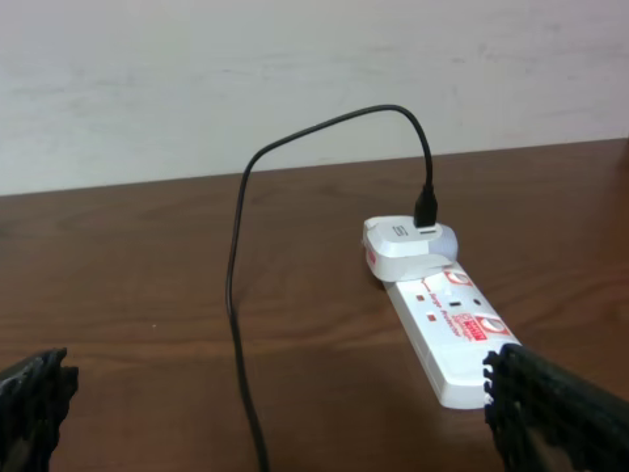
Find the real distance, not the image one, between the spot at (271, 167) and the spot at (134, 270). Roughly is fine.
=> Roughly 272 mm.
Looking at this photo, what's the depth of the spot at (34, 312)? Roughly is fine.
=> Roughly 366 mm.
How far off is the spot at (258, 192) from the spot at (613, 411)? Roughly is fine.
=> Roughly 508 mm.
